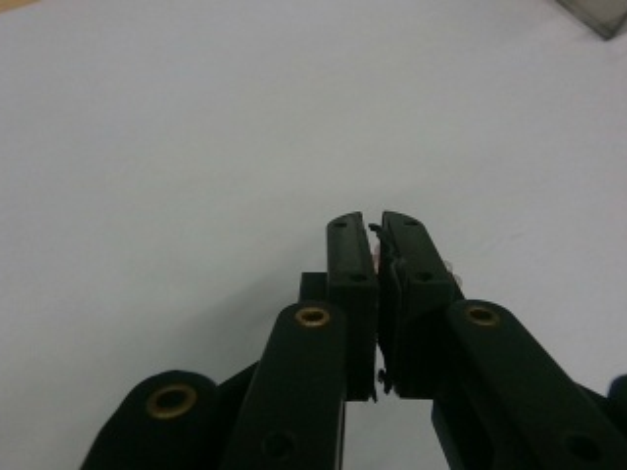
(1) Which has the larger depth value, the spot at pixel (410, 277) or the spot at pixel (363, 96)?
Solution: spot at pixel (363, 96)
(2) Which has the larger depth value, the spot at pixel (281, 371) or the spot at pixel (353, 53)?
Solution: spot at pixel (353, 53)
(3) Checking: how far is the spot at pixel (161, 132) from my camera right now? Use centimetres. Leave out the unit.
Solution: 20.4
(4) What distance separates the spot at pixel (234, 81) from the camera? Use centimetres. Leave out the unit.
Solution: 22.0
